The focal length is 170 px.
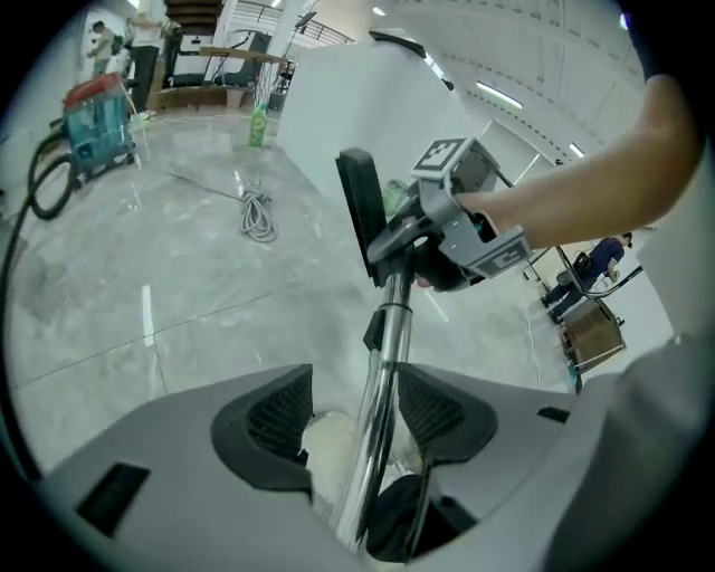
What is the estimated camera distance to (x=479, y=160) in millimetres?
137

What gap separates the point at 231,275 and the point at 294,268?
133 mm

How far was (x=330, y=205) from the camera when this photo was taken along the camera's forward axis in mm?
582

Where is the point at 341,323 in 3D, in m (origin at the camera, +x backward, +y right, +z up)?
(-0.338, -0.029, -0.080)

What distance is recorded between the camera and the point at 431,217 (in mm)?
148

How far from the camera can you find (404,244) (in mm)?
197

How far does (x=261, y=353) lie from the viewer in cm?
24.6

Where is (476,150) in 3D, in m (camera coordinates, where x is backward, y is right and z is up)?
(-0.127, 0.127, 0.140)

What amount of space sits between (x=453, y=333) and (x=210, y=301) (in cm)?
60.5

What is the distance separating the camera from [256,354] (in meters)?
0.241

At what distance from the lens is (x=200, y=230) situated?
1.024 ft

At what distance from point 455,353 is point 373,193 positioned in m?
0.459

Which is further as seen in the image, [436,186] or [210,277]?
[210,277]

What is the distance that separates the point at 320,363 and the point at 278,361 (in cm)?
7.0

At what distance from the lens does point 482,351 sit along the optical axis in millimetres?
475

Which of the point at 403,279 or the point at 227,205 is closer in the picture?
the point at 403,279

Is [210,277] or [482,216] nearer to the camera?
[482,216]
